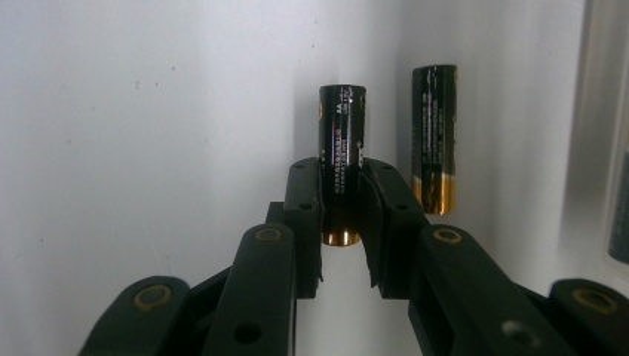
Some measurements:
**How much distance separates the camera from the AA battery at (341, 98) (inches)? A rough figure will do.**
3 in

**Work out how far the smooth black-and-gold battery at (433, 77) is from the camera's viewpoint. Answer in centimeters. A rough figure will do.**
10 cm

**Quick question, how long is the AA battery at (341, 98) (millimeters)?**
45 mm

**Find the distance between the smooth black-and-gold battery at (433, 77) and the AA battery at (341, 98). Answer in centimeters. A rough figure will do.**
4 cm

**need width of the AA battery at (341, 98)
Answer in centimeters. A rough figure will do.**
1 cm

